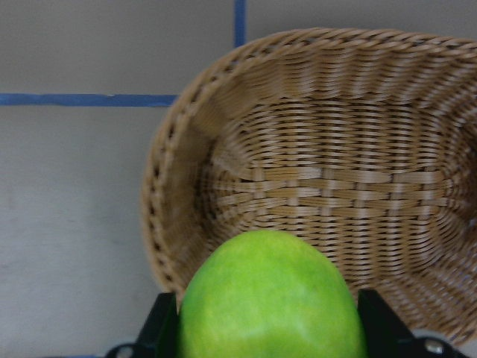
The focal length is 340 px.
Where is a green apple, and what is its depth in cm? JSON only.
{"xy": [267, 296], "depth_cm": 14.0}
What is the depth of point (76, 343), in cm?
31.7
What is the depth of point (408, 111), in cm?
31.4
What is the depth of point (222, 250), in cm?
16.7
